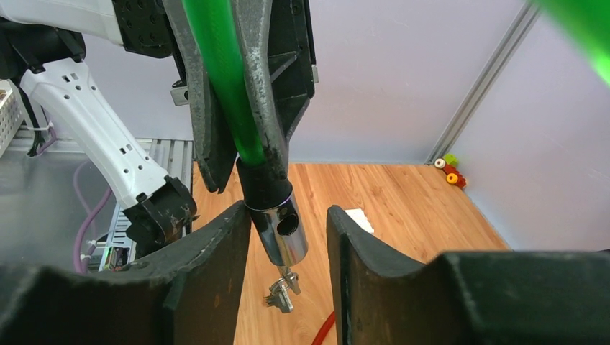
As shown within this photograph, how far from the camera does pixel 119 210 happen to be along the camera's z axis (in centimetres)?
55.6

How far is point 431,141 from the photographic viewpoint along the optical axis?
36.37 inches

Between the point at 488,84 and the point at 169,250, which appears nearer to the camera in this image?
the point at 169,250

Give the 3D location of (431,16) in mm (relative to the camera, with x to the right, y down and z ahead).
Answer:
(280, -334, 662)

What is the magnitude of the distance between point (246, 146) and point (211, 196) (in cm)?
55.6

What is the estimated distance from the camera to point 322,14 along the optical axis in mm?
610

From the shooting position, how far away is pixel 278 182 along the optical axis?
124 millimetres

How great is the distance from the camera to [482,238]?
72.0cm

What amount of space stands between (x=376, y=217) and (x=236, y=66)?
0.647 metres

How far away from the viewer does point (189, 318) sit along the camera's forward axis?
73 mm

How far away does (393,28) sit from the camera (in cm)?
66.2

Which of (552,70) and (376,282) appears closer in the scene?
(376,282)

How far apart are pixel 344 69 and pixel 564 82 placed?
0.457 metres

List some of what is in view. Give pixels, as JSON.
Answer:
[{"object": "tiny silvery-grey metal key", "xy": [282, 293]}]

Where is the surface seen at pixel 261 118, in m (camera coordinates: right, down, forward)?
(-0.012, -0.015, 0.091)

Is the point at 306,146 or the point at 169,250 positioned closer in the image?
the point at 169,250

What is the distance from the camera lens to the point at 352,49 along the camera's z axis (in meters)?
0.676

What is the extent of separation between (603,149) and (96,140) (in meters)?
0.844
